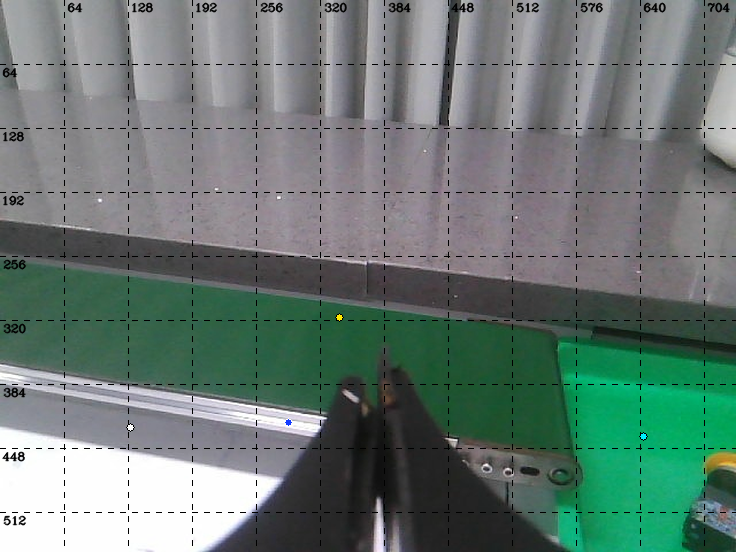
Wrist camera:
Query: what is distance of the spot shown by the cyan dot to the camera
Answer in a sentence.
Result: From where the picture was taken, the spot shown by the cyan dot is about 19.4 inches away.
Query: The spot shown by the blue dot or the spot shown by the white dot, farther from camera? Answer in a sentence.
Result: Of the spot shown by the blue dot and the spot shown by the white dot, the one farther from the camera is the spot shown by the white dot.
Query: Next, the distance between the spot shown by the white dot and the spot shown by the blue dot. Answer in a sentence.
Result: A straight line from the spot shown by the white dot to the spot shown by the blue dot would be 6.4 inches long.
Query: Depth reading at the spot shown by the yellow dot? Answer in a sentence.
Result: The picture puts the spot shown by the yellow dot at a depth of 20.1 inches.
